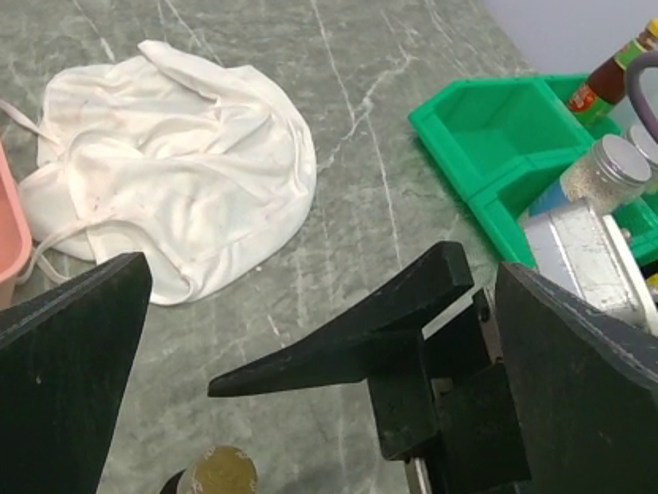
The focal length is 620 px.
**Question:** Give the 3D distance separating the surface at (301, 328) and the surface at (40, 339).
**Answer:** 15.9 inches.

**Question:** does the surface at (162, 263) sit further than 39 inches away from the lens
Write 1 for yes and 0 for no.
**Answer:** 0

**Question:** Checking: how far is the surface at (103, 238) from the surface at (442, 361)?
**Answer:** 11.5 inches.

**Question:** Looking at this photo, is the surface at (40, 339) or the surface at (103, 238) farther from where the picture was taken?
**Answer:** The surface at (103, 238).

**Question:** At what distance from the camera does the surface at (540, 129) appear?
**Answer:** 28.9 inches.

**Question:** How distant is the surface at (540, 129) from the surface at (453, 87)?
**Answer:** 5.7 inches.

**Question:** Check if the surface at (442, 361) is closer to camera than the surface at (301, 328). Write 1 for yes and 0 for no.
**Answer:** 1

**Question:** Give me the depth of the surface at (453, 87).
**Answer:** 26.0 inches.

